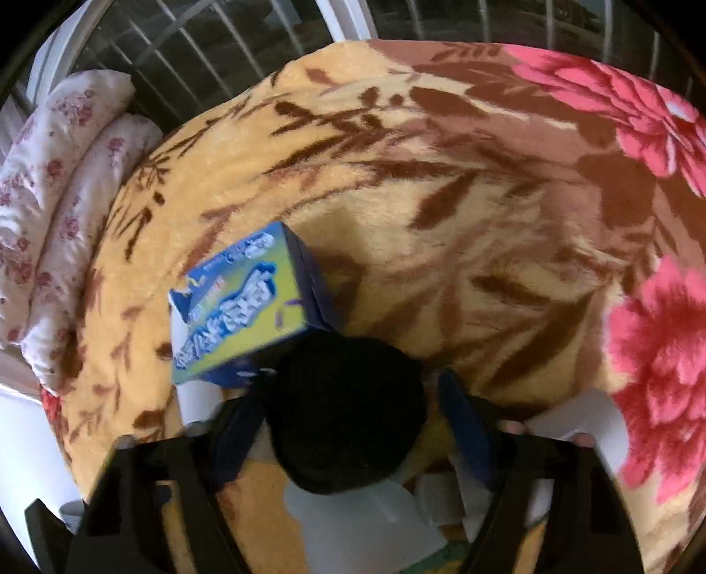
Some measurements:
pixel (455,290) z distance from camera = 13.1 cm
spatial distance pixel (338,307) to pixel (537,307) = 10.6 cm
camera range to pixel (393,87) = 19.6 cm
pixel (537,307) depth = 11.5 cm
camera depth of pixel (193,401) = 13.7 cm
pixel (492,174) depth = 14.6 cm
